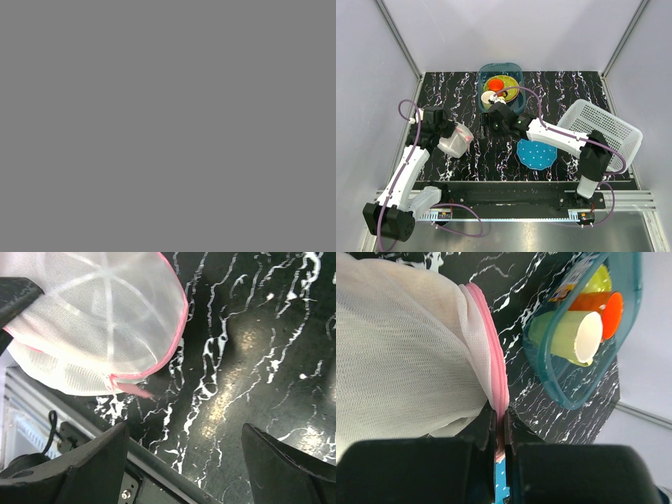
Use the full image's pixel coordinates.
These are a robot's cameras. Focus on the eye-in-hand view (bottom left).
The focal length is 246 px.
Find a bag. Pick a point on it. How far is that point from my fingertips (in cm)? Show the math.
Where the fingertips would meet: pixel (183, 429), depth ≈ 14.9 cm
Bag: pixel (90, 313), depth ≈ 17.8 cm
Ahead = object depth − fingertip depth = 17.8 − 14.9 = 2.9 cm
Right of the fingertips ≈ -6.8 cm
Down from the fingertips ≈ -8.0 cm
Distance = √(ahead² + right² + down²) = √(2.9² + (-6.8)² + (-8.0)²) = 10.9 cm
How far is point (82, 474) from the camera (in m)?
0.086
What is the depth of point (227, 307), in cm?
27.9
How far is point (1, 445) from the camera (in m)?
0.607
